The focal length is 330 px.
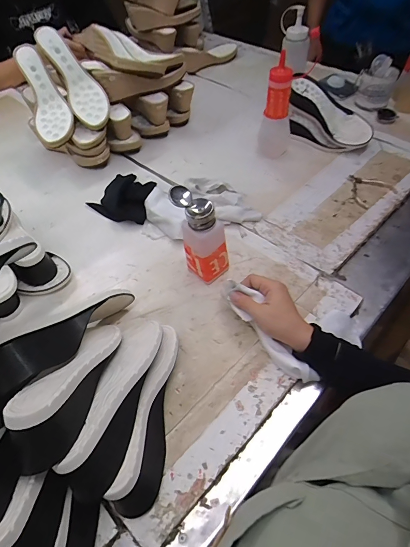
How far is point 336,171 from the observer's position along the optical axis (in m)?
0.726

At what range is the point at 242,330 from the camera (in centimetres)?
49.4

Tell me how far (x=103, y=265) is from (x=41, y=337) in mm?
235

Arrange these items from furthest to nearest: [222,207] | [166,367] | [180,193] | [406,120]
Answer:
[406,120] > [222,207] > [180,193] > [166,367]

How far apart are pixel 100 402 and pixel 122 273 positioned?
26.2 cm

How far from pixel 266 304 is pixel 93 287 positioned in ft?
0.961

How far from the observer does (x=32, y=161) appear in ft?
2.642

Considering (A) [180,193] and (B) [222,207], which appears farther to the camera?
(B) [222,207]

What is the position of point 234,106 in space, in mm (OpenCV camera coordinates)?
(97, -540, 1074)

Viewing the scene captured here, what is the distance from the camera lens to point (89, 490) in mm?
332

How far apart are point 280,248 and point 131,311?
0.280 metres

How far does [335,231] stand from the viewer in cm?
61.4

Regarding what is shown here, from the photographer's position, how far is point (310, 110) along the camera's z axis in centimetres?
75.3

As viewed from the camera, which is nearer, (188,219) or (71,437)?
(71,437)

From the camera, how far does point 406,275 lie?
22.59 inches

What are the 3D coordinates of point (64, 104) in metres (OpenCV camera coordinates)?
(-0.304, -0.365, 0.716)

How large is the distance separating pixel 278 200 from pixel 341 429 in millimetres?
481

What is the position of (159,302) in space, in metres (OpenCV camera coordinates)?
(-0.074, 0.046, 0.535)

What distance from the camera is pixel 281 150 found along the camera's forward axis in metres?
0.781

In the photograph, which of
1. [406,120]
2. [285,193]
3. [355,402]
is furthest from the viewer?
[406,120]

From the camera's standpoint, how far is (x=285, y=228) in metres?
0.628

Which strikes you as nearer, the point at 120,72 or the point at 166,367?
the point at 166,367

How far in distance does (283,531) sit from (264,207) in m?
0.544
